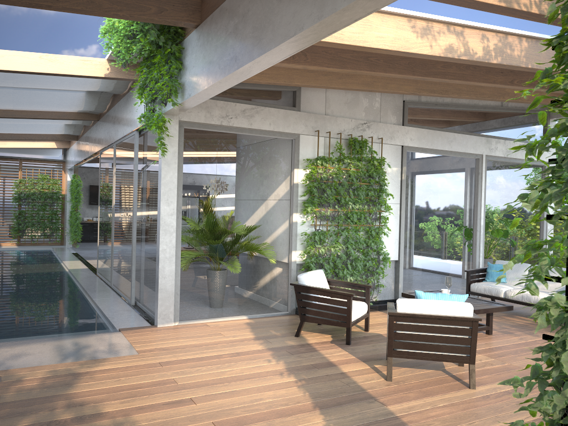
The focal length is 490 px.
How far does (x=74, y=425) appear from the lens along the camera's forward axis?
135 inches

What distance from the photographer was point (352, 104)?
7682 mm

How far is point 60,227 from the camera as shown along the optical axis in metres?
18.1

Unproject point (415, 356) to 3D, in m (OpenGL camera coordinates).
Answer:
(1.21, -1.32, -4.51)

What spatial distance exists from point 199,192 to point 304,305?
205 centimetres

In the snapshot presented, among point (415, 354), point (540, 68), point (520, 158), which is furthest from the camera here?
point (520, 158)

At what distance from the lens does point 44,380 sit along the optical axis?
4270 mm

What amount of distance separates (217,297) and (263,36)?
395 centimetres

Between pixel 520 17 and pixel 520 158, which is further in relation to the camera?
pixel 520 158

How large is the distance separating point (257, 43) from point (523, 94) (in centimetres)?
246

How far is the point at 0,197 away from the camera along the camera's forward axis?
2220 centimetres

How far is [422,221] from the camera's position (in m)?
8.48

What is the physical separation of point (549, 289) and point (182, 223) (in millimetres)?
5601

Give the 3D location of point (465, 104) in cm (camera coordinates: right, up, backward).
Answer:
(326, 195, -887)

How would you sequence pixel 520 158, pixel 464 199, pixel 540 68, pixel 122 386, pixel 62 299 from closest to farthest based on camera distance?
pixel 122 386 → pixel 540 68 → pixel 62 299 → pixel 464 199 → pixel 520 158

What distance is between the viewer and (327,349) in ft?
18.0

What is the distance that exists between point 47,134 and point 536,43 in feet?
42.5

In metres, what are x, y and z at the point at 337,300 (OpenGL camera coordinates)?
(0.62, -1.02, -5.73)

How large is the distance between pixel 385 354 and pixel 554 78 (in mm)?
4153

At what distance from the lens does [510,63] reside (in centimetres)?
603

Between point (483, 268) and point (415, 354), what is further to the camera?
point (483, 268)

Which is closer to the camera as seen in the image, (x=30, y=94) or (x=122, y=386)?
(x=122, y=386)

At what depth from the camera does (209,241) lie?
6625 millimetres
